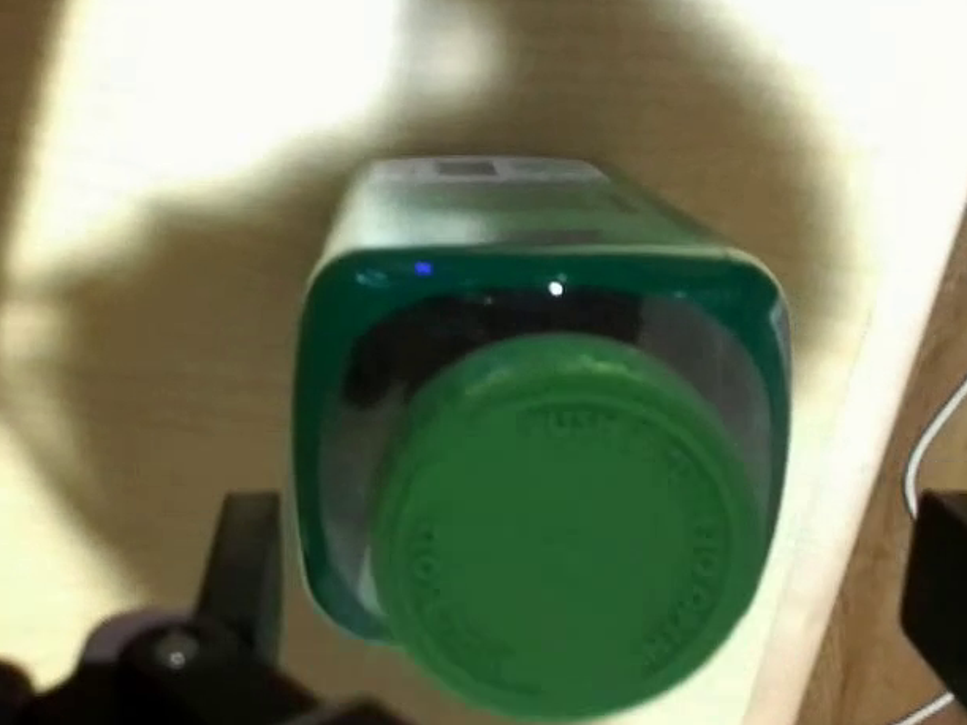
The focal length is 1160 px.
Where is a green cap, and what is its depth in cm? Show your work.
Pixel: (570, 542)
Edges: (372, 527), (762, 527)
Span in the image = 762 - 372 = 390 px
True span: about 5.6 cm
Distance = focal length * true span / span in the image = 1160 * 5.6 / 390 = 16.7 cm
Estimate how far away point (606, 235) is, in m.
0.20
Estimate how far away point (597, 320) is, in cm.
17.9
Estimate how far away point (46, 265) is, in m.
0.35
